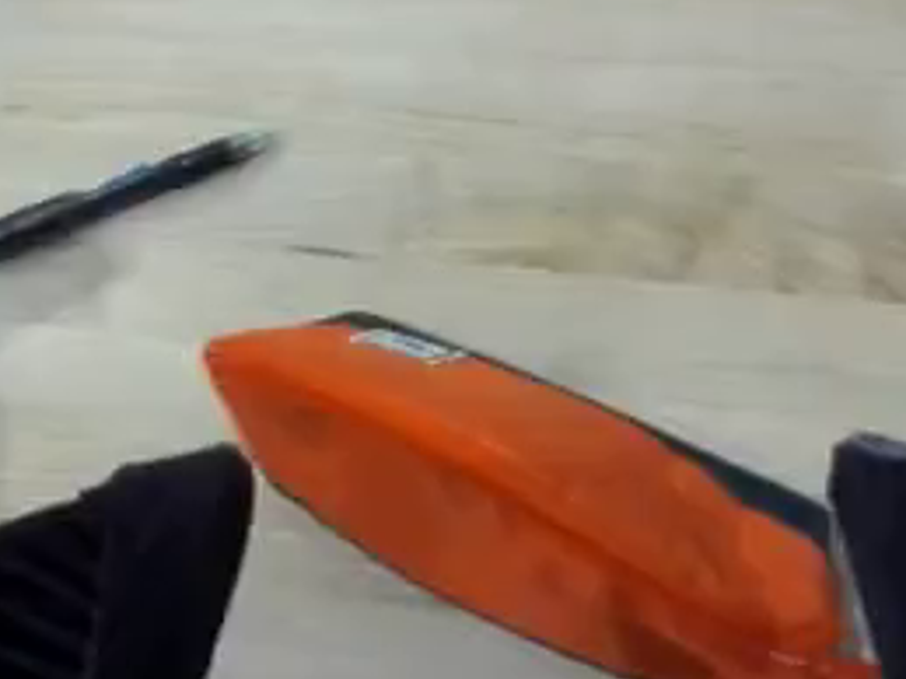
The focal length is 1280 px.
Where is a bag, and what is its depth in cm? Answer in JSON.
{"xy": [519, 502], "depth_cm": 38.0}
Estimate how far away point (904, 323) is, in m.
0.459
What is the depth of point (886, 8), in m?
0.495
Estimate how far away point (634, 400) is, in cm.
47.4
